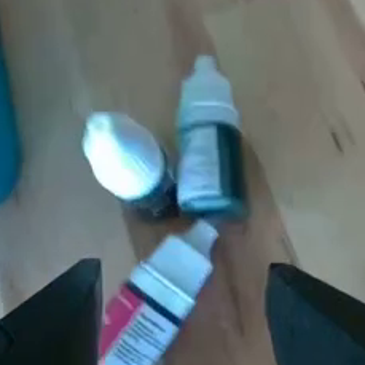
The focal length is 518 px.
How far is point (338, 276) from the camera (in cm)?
13.6
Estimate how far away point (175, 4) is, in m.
0.175
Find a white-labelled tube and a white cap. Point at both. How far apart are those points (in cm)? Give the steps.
White-labelled tube: pixel (147, 324), depth ~ 12.9 cm
White cap: pixel (123, 161), depth ~ 12.6 cm
Difference across the image ~ 4.1 cm
Depth difference = 12.9 - 12.6 = 0.3 cm
Total distance = sqrt(difference across the image**2 + depth difference**2) = sqrt(4.1**2 + 0.3**2) = 4.1 cm
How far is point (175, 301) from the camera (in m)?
0.131
